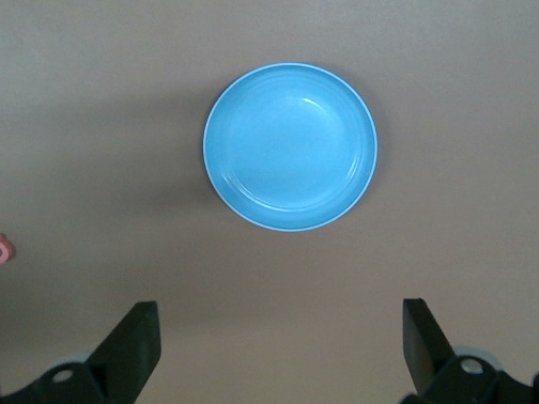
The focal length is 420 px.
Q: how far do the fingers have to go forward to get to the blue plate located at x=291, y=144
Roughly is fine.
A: 33 cm
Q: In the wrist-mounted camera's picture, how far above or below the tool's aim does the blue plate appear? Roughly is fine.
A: up: 3 cm
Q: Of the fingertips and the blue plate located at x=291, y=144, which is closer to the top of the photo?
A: the blue plate located at x=291, y=144
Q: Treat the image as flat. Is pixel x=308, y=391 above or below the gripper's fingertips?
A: below
